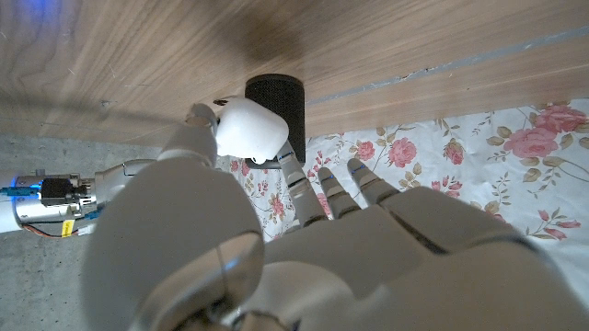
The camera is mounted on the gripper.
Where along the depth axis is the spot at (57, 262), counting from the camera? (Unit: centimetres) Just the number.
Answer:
63.1
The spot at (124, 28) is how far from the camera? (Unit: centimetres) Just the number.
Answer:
16.3
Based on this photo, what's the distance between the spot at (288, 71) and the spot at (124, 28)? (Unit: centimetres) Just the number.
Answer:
14.8
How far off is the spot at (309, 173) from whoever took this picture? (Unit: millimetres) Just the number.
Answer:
673
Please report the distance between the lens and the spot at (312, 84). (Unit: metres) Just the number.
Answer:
0.268
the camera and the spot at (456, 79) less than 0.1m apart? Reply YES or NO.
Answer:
NO
